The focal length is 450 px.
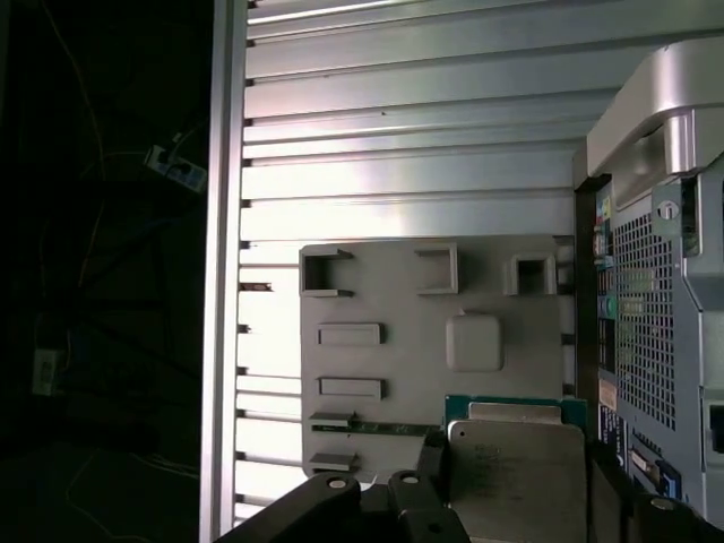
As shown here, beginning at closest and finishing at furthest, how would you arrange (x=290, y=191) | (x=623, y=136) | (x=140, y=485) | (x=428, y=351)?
1. (x=623, y=136)
2. (x=428, y=351)
3. (x=290, y=191)
4. (x=140, y=485)

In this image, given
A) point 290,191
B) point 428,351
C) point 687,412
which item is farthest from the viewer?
point 290,191

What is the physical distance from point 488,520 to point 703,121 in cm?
19.0

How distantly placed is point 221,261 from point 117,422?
50.86 inches

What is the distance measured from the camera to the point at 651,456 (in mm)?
232

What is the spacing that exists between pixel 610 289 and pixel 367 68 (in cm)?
26.3

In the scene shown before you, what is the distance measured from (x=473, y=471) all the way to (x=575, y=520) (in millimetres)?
34

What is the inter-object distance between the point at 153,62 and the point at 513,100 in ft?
4.65

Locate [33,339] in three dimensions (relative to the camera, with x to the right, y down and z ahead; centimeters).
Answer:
(-110.2, 20.2, 149.7)

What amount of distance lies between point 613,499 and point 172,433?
146.4 cm

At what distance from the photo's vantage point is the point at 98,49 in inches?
56.84

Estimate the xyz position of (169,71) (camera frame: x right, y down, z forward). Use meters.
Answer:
(-0.599, -0.654, 1.396)

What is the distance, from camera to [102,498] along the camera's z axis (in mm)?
1409

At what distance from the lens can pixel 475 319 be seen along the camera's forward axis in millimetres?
231

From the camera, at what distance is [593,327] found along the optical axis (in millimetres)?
316

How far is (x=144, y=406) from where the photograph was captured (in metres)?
1.40

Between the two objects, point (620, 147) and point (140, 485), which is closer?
point (620, 147)

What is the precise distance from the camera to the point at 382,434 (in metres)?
0.35

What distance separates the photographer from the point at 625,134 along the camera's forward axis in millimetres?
231

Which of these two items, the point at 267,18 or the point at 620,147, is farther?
the point at 267,18

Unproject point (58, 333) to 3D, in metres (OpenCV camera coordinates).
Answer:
(-1.003, 0.176, 1.477)

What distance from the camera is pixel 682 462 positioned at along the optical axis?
0.20 meters
